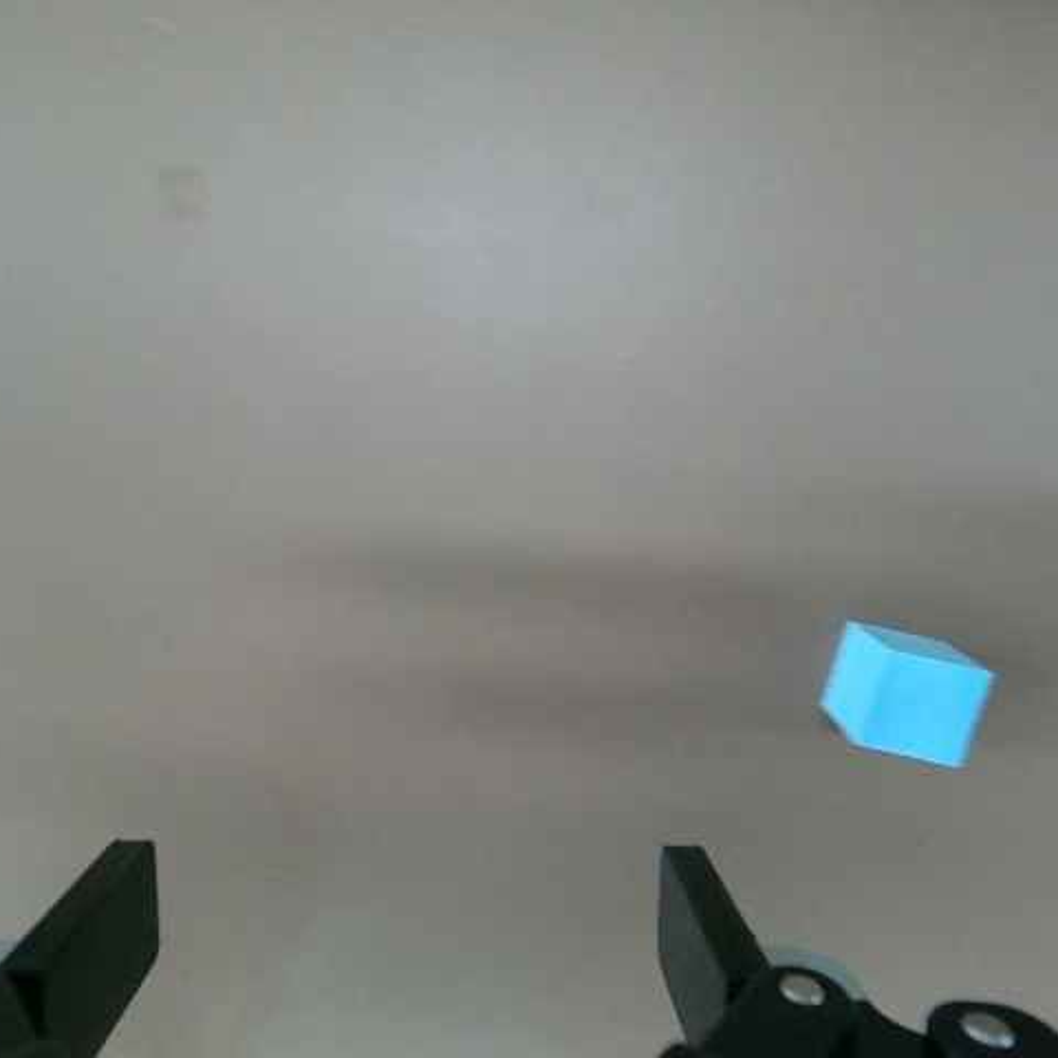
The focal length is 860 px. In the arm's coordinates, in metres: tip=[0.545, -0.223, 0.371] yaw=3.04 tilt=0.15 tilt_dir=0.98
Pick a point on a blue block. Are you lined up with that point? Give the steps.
Blue block: at (907, 695)
Where the gripper would land: (490, 507)
Gap right in the image ≈ 0.236 m
Gap up in the image ≈ -0.101 m
Image right, in the arm's axes = (cos(yaw), sin(yaw)) = (cos(3.04), sin(3.04)) = (-0.995, 0.101)
Image up, in the arm's axes = (-sin(yaw), cos(yaw)) = (-0.101, -0.995)
Move = gap right × image right + gap up × image up = 0.236 × (-0.995, 0.101) + (-0.101) × (-0.101, -0.995) = (-0.225, 0.124) m
Target = tip + move = (0.545, -0.223) + (-0.225, 0.124) = (0.320, -0.099) m
Distance to move = √((-0.225)² + 0.124²) = 0.257 m
Lined up (within 0.02 m)? 0.257 ≥ 0.02, so no
